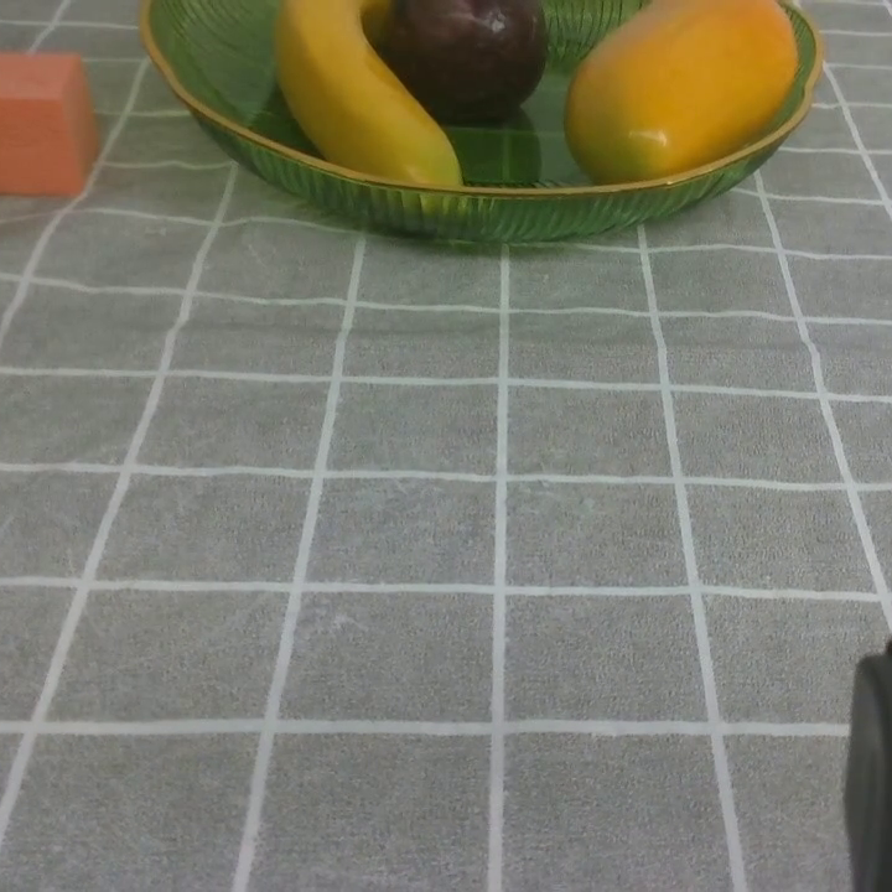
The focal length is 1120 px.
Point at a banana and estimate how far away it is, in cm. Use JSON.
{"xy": [361, 115], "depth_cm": 37.9}
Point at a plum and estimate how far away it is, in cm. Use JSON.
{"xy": [460, 47], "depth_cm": 40.8}
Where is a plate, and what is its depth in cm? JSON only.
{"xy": [525, 200], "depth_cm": 35.4}
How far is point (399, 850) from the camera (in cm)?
22.7
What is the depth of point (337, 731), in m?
0.245
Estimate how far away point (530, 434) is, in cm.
31.7
